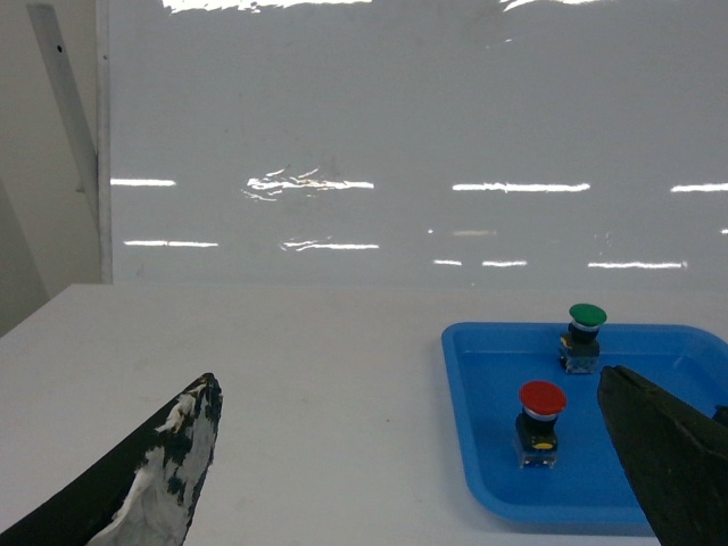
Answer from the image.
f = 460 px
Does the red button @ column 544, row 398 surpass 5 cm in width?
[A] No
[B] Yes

[A]

